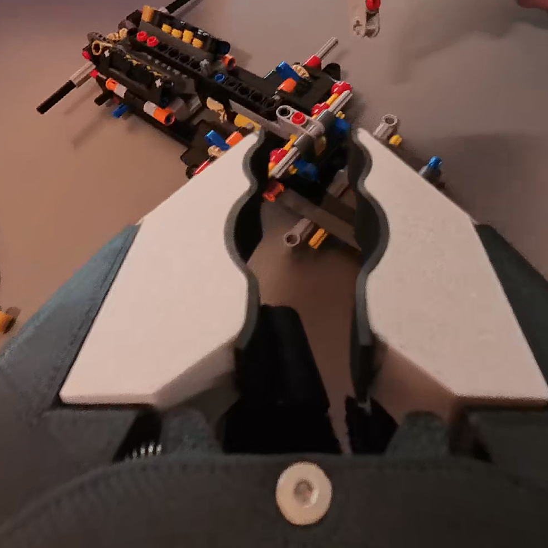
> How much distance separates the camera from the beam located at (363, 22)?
Roughly 13.8 cm.
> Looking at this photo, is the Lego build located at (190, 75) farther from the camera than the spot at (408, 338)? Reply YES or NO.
YES
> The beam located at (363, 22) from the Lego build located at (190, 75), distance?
About 10.7 cm.
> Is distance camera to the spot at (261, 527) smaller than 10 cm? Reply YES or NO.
YES
